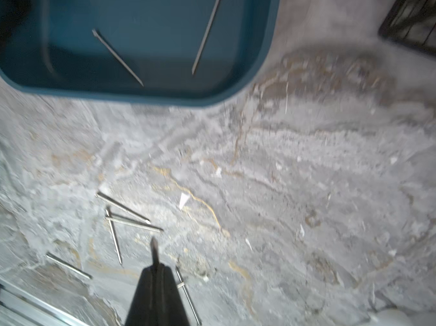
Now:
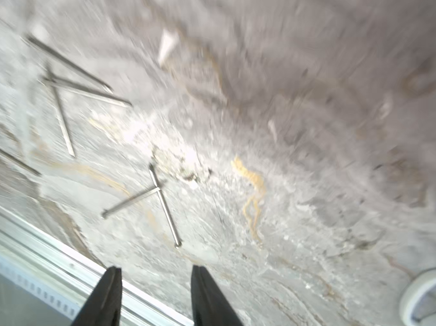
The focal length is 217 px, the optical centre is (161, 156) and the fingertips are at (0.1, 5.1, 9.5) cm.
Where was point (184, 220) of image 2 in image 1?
[202, 305]
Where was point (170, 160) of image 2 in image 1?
[189, 263]
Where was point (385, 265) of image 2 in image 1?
[332, 324]
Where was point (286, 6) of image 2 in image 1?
[243, 185]
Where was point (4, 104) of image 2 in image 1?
[72, 229]
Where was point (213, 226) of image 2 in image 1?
[222, 307]
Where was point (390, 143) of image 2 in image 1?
[310, 250]
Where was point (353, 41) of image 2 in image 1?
[278, 200]
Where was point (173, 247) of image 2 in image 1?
out of view
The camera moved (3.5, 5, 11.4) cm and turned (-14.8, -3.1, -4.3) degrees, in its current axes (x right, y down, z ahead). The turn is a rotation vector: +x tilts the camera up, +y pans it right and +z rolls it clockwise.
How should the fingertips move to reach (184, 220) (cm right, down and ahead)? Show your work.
In image 1: (202, 305)
Lens distortion: small, but non-square pixels can throw off triangulation
Estimated depth: about 18.6 cm
Right of the camera: about 2.0 cm
Down from the camera: about 5.2 cm
Offset = (right, down, depth) - fingertips = (2.0, 5.2, 18.6) - (0.1, 5.1, 9.5) = (1.9, 0.1, 9.1) cm
If I closed now, would that point be between the fingertips? no
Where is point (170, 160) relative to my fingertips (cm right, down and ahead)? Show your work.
In image 1: (189, 263)
Lens distortion: small, but non-square pixels can throw off triangulation
Estimated depth: about 16.9 cm
Right of the camera = (x - centre x) * depth / focal length = (170 - 161) * 16.9 / 217 = 0.7 cm
Down from the camera = (y - centre y) * depth / focal length = (160 - 156) * 16.9 / 217 = 0.3 cm
Offset = (right, down, depth) - fingertips = (0.7, 0.3, 16.9) - (0.1, 5.1, 9.5) = (0.6, -4.8, 7.4) cm
If I closed now, would that point be between the fingertips? no
